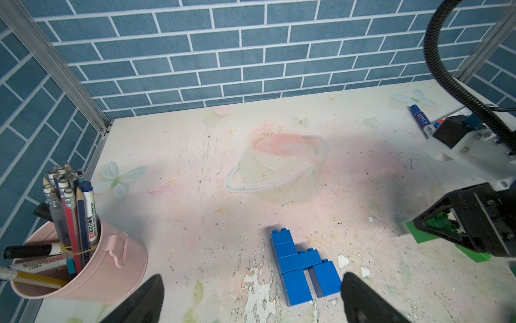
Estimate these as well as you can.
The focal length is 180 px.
(1) Is the breadth of the blue square lego brick near (296, 290) smaller than 2.5 cm?
Solution: no
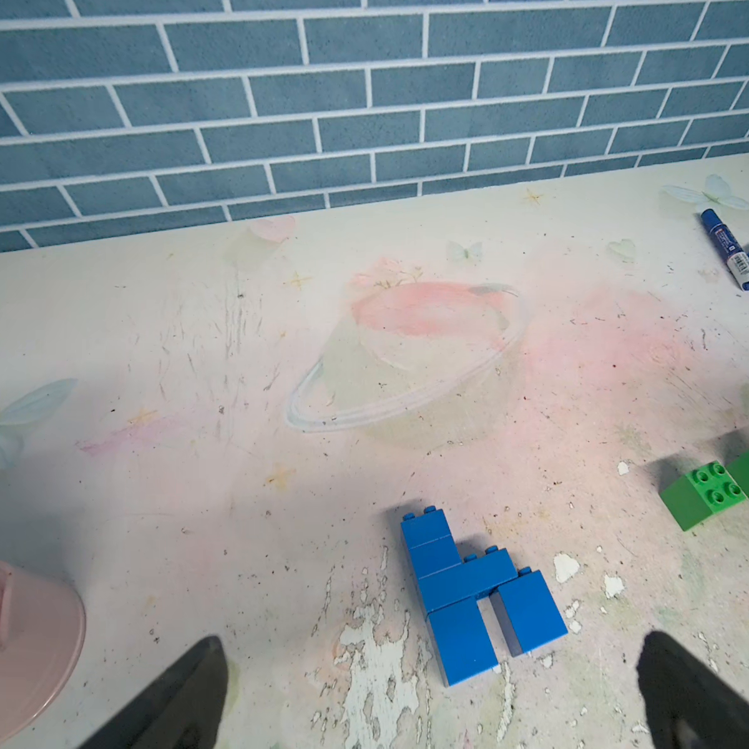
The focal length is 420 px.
(2) Is the breadth of the long blue lego brick near (455, 622) smaller than 2 cm?
Solution: no
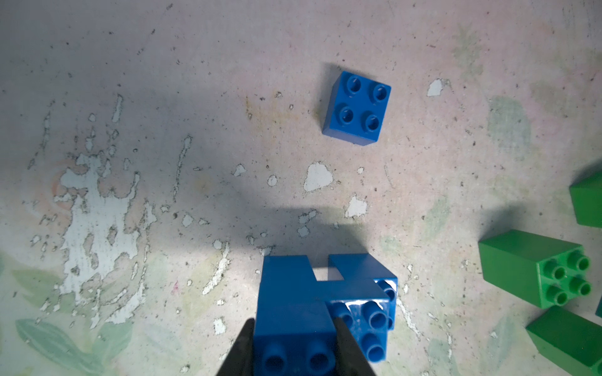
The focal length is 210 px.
(3) Is the breadth of the blue lego assembly near (358, 102) smaller than 7 cm?
Solution: yes
